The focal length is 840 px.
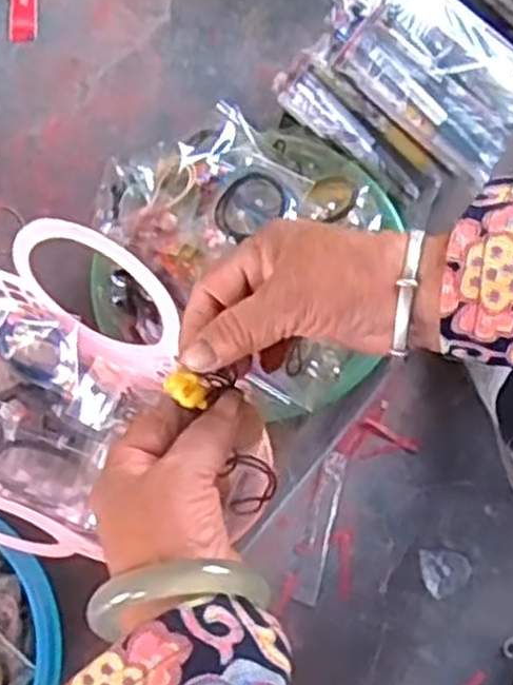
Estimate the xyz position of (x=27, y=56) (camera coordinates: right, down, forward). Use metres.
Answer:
(-0.222, -0.278, 0.824)

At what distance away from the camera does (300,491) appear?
2.742 ft

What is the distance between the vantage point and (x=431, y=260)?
0.362 metres

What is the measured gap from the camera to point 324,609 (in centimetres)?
78.3

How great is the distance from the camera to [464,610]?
2.549ft

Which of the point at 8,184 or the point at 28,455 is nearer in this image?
the point at 28,455

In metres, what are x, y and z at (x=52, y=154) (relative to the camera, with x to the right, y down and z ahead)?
(-0.188, -0.173, 0.779)

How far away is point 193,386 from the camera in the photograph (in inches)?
15.24

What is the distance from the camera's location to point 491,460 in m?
0.831

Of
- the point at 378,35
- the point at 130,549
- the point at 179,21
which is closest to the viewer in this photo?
the point at 130,549

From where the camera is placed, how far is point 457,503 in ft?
2.692

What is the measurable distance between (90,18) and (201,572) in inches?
26.19

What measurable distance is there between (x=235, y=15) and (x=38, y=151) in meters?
0.237

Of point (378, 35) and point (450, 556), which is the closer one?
point (378, 35)

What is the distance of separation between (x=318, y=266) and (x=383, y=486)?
507 mm

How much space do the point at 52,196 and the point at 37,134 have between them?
7.3 centimetres

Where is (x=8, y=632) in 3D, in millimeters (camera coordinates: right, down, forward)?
(-172, 202, 579)

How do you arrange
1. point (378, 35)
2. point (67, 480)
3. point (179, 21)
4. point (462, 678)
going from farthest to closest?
1. point (179, 21)
2. point (462, 678)
3. point (378, 35)
4. point (67, 480)

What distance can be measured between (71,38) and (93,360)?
15.69 inches

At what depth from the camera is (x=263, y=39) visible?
813 millimetres

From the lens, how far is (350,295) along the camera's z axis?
362 millimetres

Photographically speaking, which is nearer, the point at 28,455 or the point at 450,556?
the point at 28,455

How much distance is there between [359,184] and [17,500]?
350 millimetres
